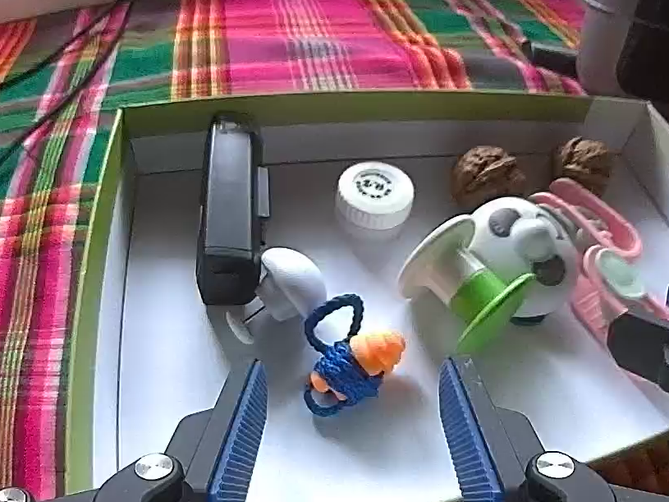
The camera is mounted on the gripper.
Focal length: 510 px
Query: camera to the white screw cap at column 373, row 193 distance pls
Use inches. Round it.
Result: 7 inches
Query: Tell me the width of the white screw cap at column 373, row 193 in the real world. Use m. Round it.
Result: 0.03 metres
